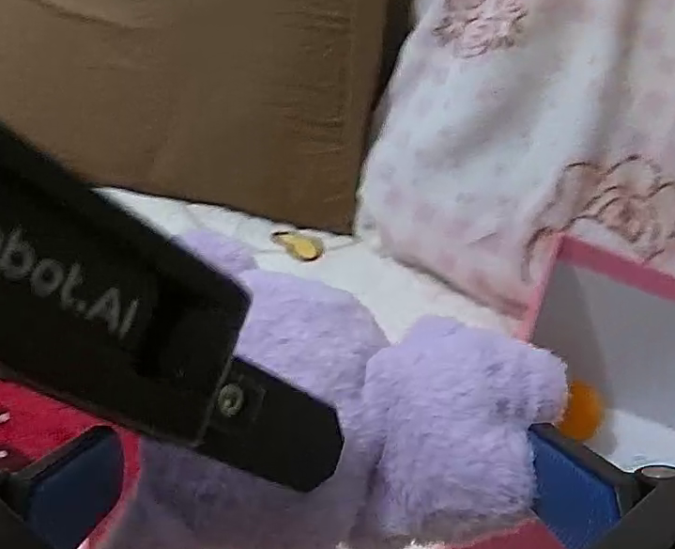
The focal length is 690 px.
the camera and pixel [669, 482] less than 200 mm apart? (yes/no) yes
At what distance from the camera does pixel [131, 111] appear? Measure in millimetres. Somewhere near 501 mm.
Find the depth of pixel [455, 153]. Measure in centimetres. Its depth is about 47.5 cm.
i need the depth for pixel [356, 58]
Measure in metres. It's about 0.497 m away.
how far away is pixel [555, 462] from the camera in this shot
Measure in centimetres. Roughly 11.8 cm from the viewpoint.
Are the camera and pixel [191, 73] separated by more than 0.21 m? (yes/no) yes
